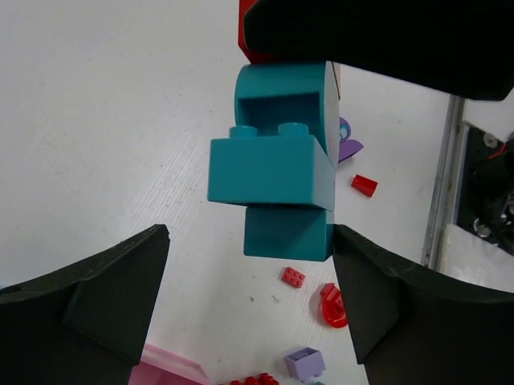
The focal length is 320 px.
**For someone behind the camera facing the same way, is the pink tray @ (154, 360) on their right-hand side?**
no

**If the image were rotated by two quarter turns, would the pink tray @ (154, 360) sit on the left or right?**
right

